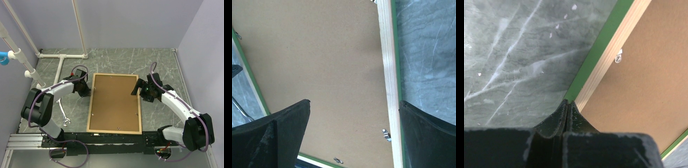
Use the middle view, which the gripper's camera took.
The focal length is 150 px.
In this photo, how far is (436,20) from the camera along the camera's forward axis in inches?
5.83

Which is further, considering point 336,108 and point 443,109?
point 336,108

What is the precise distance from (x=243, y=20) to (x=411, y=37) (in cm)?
30.3

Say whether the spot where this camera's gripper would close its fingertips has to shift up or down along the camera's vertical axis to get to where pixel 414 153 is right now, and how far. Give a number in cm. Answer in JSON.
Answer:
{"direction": "down", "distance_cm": 3.1}

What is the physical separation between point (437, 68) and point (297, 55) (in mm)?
219

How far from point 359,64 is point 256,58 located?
0.236 metres

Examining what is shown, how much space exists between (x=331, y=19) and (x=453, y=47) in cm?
15.6

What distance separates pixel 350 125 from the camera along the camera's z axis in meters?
0.281

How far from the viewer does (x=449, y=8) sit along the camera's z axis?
5.46 inches

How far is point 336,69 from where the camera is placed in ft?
0.800

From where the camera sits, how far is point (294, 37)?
25.7 cm

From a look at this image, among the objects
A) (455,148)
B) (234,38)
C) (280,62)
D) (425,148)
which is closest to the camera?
(455,148)

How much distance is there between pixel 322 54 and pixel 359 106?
0.102 m

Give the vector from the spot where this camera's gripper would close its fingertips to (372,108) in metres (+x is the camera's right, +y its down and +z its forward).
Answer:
(0.035, 0.020, 0.089)

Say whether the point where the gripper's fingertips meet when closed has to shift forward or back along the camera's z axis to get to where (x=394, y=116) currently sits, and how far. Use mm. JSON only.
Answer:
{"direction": "forward", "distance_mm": 58}

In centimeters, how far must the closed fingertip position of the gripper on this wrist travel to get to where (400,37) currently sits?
9.6

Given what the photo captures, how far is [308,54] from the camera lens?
0.262 meters

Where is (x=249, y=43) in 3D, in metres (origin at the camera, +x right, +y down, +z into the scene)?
(-0.190, -0.082, 0.324)

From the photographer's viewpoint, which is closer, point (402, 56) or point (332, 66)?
point (402, 56)

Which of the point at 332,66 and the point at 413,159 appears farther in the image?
the point at 332,66

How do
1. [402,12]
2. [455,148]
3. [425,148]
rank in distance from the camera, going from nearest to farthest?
[455,148], [425,148], [402,12]

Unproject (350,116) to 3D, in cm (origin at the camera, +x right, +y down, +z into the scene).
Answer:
(1.3, 5.8, 27.1)

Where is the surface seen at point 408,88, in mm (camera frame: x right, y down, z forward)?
(86, 6, 194)

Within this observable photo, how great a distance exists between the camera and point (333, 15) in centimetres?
20.8

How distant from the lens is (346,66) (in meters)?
0.231

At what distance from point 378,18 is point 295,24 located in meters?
0.133

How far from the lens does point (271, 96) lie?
375 mm
